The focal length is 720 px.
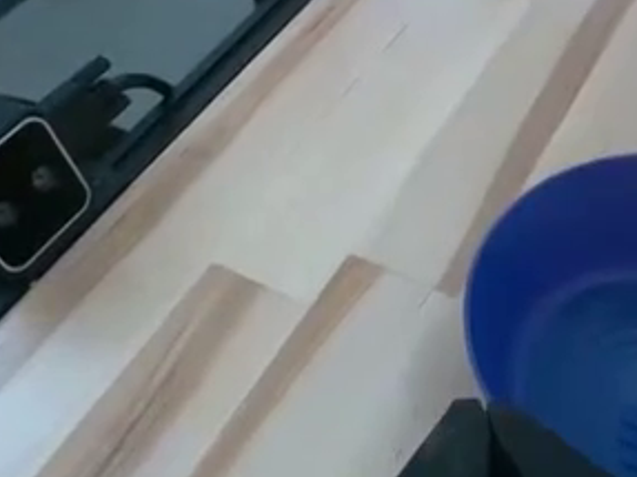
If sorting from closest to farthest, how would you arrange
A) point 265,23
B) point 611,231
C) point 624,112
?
1. point 611,231
2. point 624,112
3. point 265,23

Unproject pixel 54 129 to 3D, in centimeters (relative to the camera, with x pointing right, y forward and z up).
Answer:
(-8.9, 26.4, 3.6)

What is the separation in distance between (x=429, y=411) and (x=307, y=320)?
0.176 feet

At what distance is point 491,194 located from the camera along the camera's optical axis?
0.884ft

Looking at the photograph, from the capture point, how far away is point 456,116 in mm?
298

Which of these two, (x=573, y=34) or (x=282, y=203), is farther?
(x=573, y=34)

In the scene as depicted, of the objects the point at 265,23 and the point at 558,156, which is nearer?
the point at 558,156

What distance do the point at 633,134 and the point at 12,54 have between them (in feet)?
5.99

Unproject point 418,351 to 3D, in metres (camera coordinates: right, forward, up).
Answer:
(0.033, 0.232, -0.037)

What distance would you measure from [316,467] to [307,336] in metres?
0.05

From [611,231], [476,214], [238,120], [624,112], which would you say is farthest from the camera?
[238,120]

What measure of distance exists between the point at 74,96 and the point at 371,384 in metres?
0.15

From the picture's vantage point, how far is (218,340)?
24.7 cm

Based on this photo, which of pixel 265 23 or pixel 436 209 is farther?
pixel 265 23

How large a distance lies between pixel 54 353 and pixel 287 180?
10.5cm

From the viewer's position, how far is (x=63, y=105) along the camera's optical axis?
0.27m

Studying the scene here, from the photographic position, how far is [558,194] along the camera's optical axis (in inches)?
8.40

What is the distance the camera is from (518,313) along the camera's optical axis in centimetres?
21.4

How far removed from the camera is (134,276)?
270 mm

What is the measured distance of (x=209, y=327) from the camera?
0.25 meters

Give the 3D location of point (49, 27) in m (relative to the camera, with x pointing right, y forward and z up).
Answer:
(-0.644, 1.900, 0.509)

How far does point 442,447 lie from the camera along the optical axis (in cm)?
8.5

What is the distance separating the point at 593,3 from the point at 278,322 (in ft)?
0.71
